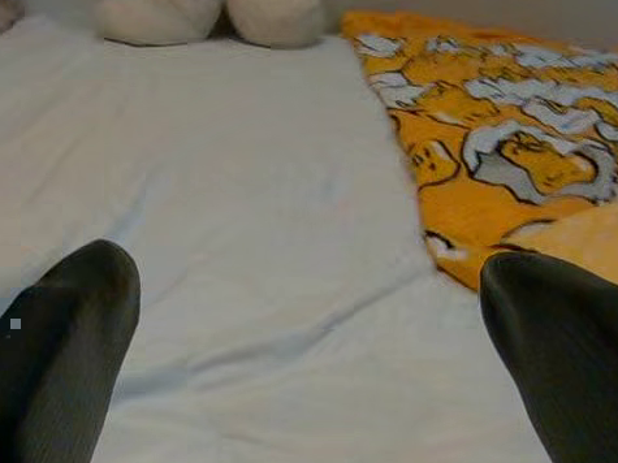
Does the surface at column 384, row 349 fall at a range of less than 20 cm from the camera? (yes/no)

No.

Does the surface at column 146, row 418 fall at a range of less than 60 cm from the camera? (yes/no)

Yes.

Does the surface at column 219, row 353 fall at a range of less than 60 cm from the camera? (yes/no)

Yes.

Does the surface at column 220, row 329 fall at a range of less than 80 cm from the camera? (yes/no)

Yes.

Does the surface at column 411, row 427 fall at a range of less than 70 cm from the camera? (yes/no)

Yes.

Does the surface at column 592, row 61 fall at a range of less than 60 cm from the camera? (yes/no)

No.

